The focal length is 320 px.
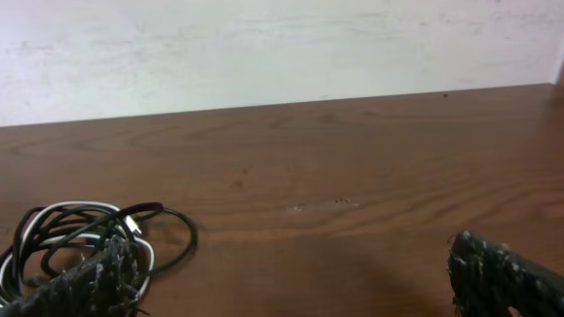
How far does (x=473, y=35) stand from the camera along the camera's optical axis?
55.1 centimetres

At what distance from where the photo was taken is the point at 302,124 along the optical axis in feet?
1.738

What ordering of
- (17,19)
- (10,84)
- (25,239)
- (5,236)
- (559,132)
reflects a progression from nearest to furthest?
(25,239) → (5,236) → (559,132) → (17,19) → (10,84)

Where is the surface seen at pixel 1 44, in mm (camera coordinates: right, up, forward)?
(-477, 195, 531)

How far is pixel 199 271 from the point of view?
29.5 cm

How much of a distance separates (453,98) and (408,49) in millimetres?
126

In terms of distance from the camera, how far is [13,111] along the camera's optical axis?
0.595 metres

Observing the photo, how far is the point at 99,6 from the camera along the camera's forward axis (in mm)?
505

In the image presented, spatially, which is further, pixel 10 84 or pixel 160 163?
pixel 10 84

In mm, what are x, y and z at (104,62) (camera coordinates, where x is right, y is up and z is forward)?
(-313, 170, 552)

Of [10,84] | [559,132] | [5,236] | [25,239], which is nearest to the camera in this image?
[25,239]

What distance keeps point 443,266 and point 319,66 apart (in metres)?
0.398

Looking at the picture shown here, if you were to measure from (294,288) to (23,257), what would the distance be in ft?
0.746

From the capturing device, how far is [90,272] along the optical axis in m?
0.077

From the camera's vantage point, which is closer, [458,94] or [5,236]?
[5,236]

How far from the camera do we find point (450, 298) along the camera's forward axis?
0.255 metres

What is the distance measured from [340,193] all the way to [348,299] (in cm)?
13.6

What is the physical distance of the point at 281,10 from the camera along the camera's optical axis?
1.693ft

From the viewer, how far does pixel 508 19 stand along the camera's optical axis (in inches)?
21.26

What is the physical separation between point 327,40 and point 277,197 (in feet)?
1.034

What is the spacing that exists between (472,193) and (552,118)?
0.273 meters

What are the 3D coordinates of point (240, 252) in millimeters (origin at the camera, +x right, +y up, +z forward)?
(-41, -92, 311)

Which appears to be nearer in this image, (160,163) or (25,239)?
(25,239)
